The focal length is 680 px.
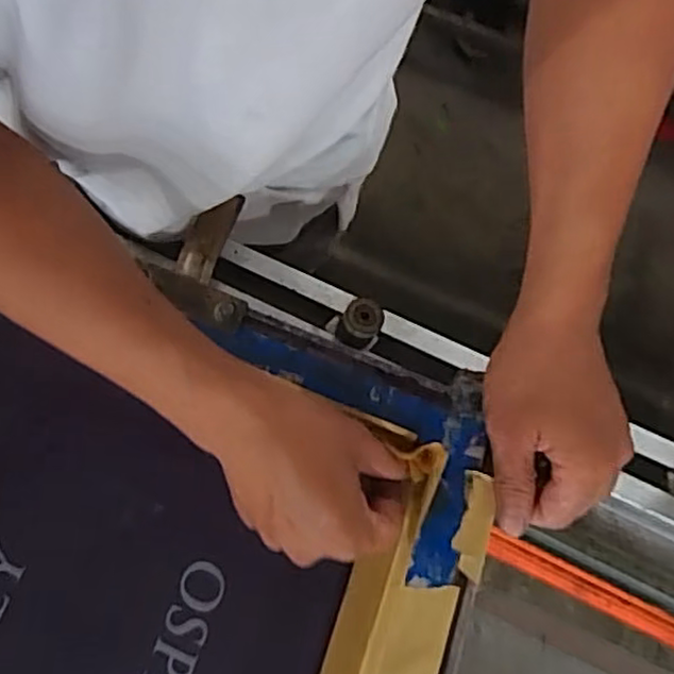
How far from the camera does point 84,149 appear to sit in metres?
0.346

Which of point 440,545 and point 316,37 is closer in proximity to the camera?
point 316,37

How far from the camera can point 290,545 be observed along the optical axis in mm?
376

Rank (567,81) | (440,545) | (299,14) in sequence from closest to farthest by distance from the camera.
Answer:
(299,14) < (567,81) < (440,545)

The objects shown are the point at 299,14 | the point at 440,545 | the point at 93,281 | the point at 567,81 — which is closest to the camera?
the point at 299,14

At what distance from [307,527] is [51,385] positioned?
182 mm

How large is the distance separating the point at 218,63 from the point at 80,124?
8.4cm

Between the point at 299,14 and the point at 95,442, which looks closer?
the point at 299,14

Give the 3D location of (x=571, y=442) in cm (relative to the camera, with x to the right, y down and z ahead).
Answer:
(11.5, 5.2, 39.8)

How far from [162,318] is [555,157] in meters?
0.232

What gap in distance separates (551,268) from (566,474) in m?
0.110

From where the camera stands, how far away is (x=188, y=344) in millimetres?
337

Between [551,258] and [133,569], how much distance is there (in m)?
0.297

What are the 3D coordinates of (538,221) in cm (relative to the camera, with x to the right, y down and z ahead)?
(10.7, -6.8, 41.2)

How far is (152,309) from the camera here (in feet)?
1.087

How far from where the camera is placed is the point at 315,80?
311 millimetres

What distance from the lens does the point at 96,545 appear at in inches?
15.67

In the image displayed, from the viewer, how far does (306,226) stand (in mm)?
547

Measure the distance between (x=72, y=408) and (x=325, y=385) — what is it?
6.30 inches

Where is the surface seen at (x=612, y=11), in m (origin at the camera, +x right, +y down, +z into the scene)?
(0.132, -0.164, 0.360)

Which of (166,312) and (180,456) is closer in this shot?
(166,312)

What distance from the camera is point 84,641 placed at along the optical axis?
1.259 feet

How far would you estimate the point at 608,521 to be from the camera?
0.500 m
